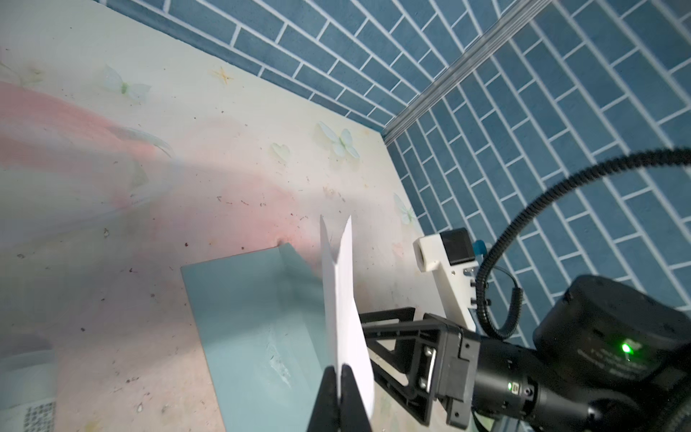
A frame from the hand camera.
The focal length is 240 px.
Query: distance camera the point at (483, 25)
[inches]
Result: 21.0 in
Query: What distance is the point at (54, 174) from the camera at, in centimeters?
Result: 20.3 cm
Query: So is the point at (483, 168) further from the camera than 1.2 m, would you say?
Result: no
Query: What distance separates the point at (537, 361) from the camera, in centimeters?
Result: 19.8 cm
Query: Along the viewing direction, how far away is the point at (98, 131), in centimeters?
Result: 23.7 cm
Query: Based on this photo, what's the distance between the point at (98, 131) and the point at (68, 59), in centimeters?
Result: 8.2 cm
